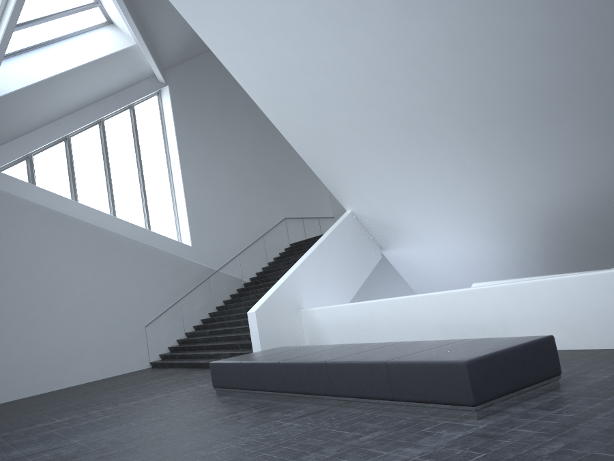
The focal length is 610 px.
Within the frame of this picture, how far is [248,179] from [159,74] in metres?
5.43

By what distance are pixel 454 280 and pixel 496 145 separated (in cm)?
815

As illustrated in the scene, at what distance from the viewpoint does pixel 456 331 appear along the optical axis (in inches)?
428

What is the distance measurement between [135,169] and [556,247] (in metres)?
13.5

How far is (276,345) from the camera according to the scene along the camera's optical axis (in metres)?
13.8

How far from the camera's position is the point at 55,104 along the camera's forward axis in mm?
17192

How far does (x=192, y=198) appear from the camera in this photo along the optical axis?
21401mm

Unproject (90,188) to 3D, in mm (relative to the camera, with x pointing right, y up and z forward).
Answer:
(-6843, 1315, 19013)

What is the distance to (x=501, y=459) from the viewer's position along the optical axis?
4596 millimetres

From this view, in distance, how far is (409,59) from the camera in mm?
10702

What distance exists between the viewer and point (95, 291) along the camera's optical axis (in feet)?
58.4

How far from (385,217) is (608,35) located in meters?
9.83

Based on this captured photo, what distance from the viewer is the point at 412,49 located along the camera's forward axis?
34.2 feet

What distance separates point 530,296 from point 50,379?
12750mm

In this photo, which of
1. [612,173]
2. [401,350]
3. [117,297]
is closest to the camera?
[401,350]

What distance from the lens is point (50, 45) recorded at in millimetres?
16653

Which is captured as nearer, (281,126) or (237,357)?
(237,357)

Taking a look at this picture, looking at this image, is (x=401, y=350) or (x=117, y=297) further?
(x=117, y=297)

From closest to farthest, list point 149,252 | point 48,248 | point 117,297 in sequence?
point 48,248
point 117,297
point 149,252

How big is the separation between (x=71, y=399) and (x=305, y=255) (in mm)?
6512

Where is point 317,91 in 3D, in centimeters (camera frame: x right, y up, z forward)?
(23, 307, 1334)

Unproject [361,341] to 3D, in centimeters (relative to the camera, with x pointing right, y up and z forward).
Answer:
(117, -238, 1310)

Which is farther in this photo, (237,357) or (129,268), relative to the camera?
(129,268)
